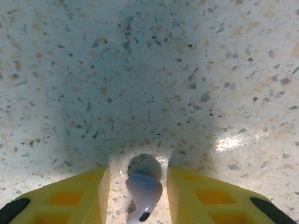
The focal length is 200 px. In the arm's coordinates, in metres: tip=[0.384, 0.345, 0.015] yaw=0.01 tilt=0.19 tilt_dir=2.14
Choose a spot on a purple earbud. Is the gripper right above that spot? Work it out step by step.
Purple earbud: at (143, 190)
Where the gripper would land: (138, 177)
Gap right in the picture ≈ 0.004 m
Gap up in the picture ≈ 0.000 m
Picture right, in the arm's axes = (cos(yaw), sin(yaw)) = (cos(0.01), sin(0.01)) = (1.000, 0.010)
Picture up, in the arm's axes = (-sin(yaw), cos(yaw)) = (-0.010, 1.000)
Move = gap right × picture right + gap up × picture up = 0.004 × (1.000, 0.010) + 0.000 × (-0.010, 1.000) = (0.004, 0.000) m
Goal = tip + move = (0.384, 0.345) + (0.004, 0.000) = (0.388, 0.345) m
Distance to move = √(0.004² + 0.000²) = 0.004 m
Lined up (within 0.02 m)? 0.004 < 0.02, so yes
